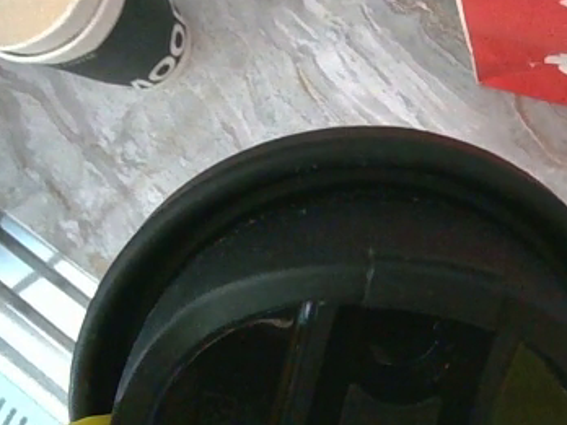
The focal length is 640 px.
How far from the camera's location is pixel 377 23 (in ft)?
1.270

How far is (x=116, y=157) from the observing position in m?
0.440

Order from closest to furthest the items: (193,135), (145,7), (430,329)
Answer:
1. (430,329)
2. (145,7)
3. (193,135)

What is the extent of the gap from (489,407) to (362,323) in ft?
0.065

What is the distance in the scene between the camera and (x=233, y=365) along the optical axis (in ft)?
0.268

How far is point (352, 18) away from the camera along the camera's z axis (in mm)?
393

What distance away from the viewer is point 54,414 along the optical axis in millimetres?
439

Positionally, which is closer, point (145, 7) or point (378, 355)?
point (378, 355)

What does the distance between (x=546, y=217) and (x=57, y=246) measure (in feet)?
1.343

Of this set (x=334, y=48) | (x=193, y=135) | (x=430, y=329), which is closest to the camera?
(x=430, y=329)

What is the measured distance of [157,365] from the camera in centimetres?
7.9

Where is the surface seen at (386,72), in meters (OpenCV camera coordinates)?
(0.063, -0.085, 0.383)

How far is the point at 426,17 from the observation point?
14.85 inches

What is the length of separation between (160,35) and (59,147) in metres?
0.124

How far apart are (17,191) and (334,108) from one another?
23.2 centimetres

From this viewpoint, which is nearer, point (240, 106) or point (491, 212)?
point (491, 212)

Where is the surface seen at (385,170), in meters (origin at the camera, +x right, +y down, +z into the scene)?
(0.014, -0.006, 0.088)

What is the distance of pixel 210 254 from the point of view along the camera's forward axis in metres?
0.086

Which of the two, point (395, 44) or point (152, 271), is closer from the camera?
point (152, 271)

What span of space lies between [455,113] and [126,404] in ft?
1.052

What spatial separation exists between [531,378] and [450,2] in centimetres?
33.8

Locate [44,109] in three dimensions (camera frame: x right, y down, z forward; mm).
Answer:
(-164, -71, 462)

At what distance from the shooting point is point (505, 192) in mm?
86
